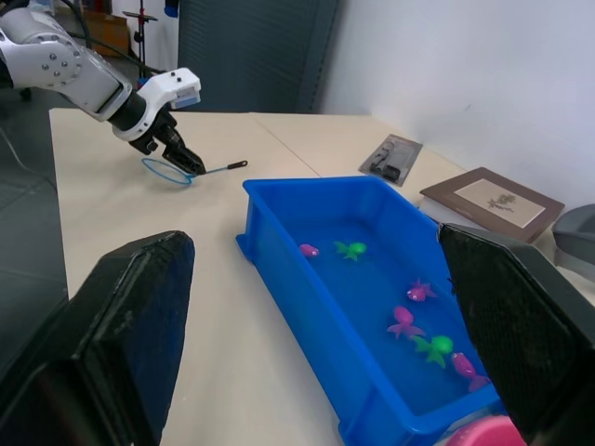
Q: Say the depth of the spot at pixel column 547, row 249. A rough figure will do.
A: Depth: 23 in.
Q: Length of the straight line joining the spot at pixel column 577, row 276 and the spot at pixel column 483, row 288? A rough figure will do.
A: Roughly 23 in.
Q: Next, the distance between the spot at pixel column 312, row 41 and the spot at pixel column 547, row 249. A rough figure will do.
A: About 31 in apart.
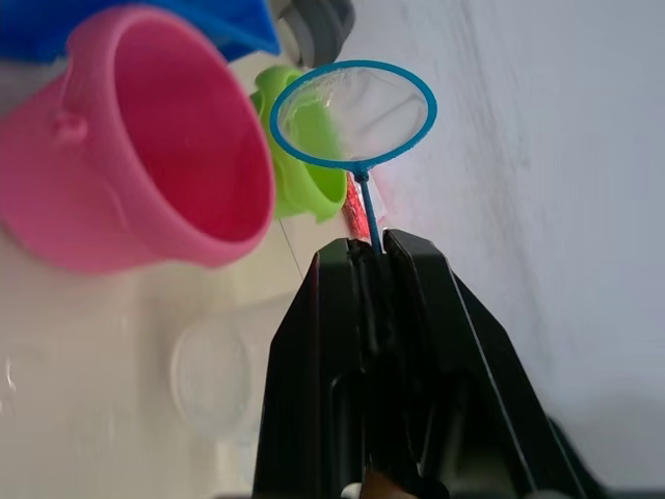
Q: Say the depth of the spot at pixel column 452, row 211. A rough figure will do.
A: Depth: 32 in.
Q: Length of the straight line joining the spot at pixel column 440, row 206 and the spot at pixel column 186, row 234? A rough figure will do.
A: Roughly 28 in.
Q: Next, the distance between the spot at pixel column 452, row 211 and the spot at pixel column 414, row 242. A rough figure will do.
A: About 30 in apart.
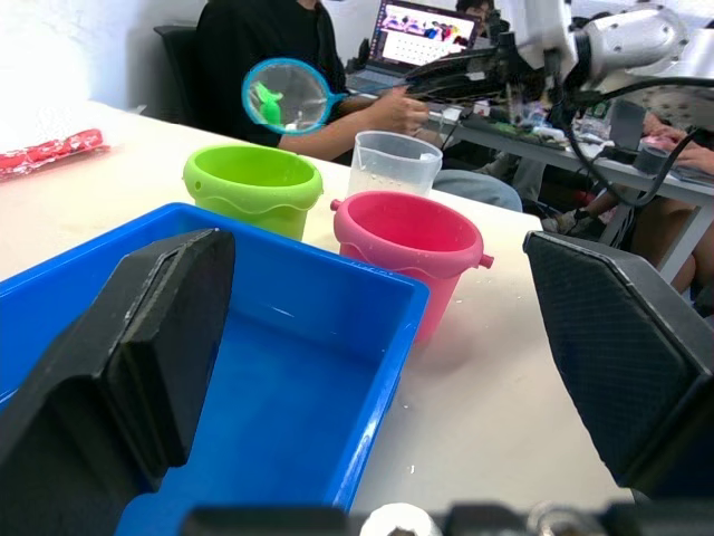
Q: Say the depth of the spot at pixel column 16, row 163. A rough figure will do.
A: Depth: 18 in.
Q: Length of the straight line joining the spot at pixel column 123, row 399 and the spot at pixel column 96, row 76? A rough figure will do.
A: Roughly 36 in.
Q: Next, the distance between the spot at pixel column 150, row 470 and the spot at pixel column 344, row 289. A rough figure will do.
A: About 9 in apart.
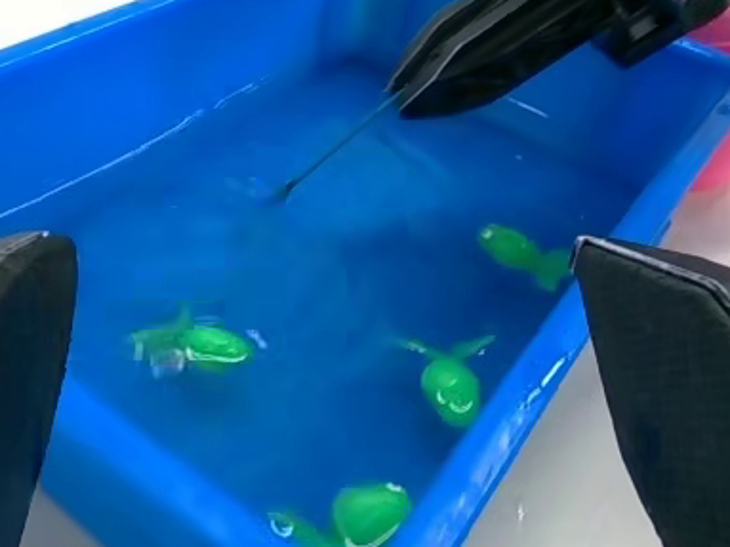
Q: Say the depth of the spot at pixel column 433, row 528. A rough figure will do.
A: Depth: 5 in.
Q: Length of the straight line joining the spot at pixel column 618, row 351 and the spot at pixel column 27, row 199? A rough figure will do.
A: Roughly 8 in.
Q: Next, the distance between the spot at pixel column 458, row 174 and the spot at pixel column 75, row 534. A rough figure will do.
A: About 8 in apart.
